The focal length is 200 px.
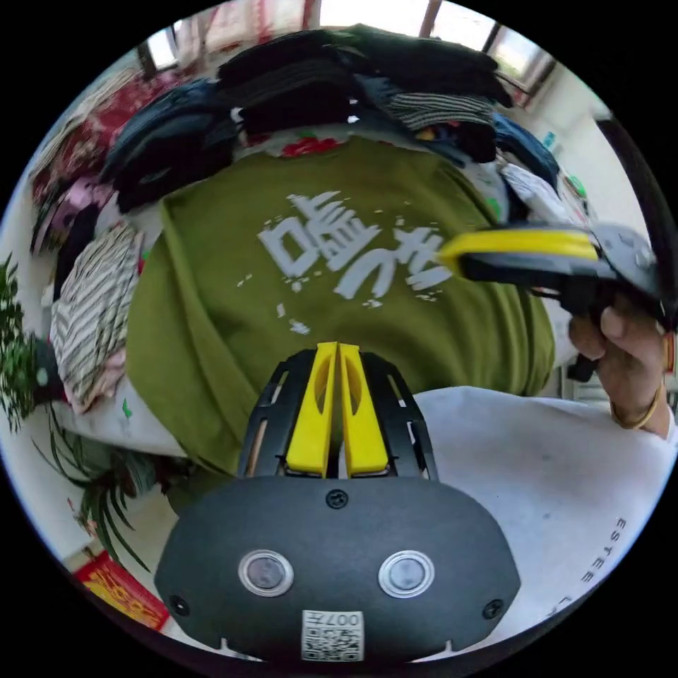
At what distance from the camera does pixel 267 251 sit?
0.881ft

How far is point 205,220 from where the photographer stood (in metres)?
0.269

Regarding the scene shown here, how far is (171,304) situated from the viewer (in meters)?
0.242

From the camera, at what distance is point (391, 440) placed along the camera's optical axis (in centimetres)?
6.8

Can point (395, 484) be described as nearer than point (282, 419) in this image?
Yes

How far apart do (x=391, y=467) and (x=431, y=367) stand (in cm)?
22.1

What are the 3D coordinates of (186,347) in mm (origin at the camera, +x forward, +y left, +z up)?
(238, 222, -5)

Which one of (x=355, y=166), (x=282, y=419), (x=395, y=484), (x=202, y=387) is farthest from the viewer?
(x=355, y=166)

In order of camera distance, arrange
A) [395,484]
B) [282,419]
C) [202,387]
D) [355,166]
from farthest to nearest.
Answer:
[355,166]
[202,387]
[282,419]
[395,484]

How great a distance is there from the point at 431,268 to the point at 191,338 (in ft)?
1.211

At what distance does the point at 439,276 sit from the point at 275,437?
300 millimetres

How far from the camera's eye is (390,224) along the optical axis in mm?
273

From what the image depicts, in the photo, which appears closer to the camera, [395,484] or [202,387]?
[395,484]

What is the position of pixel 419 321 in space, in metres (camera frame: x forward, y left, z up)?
(0.266, -0.111, 0.032)

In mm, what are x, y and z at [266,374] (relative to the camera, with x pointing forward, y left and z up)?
(241, 94, -38)

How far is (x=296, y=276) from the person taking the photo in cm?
27.0

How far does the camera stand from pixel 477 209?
11.10 inches

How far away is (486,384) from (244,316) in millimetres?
380

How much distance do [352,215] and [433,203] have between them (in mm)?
149

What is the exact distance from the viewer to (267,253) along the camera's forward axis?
0.268 meters

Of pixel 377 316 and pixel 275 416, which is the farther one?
pixel 377 316

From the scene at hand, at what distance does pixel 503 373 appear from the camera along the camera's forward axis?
262 mm

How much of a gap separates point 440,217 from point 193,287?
415 millimetres
